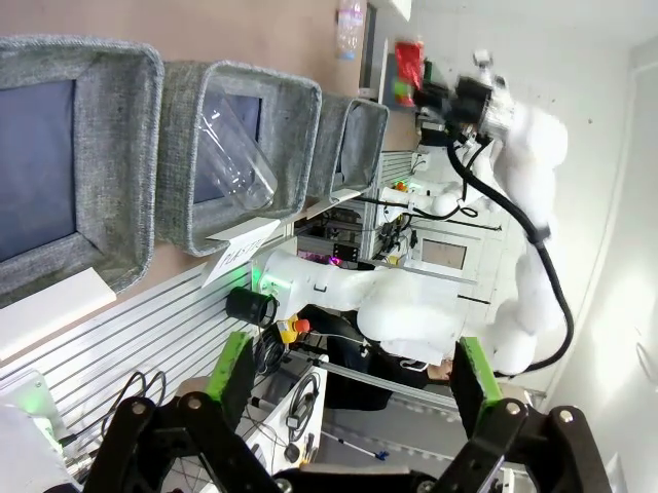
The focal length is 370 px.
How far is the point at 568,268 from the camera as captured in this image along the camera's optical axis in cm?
271.8

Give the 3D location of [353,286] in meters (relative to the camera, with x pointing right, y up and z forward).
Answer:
(0.061, -0.086, 0.942)

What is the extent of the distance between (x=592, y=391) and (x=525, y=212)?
2.67 m

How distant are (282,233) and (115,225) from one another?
2.342 ft

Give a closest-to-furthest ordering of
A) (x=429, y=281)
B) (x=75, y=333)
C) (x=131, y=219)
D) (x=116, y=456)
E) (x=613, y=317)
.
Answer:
(x=116, y=456) → (x=131, y=219) → (x=75, y=333) → (x=429, y=281) → (x=613, y=317)

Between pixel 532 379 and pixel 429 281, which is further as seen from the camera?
pixel 532 379

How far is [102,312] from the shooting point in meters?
0.54

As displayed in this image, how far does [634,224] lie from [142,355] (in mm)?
3076

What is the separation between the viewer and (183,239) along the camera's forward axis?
387 mm

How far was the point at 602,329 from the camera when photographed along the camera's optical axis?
2359mm

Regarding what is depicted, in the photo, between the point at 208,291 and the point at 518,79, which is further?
the point at 518,79

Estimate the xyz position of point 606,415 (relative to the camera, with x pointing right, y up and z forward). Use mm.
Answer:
(2028, -1197, 1997)

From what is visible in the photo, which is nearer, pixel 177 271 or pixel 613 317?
pixel 177 271

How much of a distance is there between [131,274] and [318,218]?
2.12 metres

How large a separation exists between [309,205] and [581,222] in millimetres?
2758

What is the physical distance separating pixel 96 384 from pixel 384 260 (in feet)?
5.96

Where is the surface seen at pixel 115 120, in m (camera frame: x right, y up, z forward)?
(-0.207, 0.128, 0.306)

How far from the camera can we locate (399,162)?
219.5 centimetres

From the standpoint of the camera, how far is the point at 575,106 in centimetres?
238.0

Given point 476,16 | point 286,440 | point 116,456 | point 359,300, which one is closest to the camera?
point 116,456

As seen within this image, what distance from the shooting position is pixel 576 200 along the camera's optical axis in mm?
2563

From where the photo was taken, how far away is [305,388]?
121.8 cm

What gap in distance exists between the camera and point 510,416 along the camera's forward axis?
0.09 meters
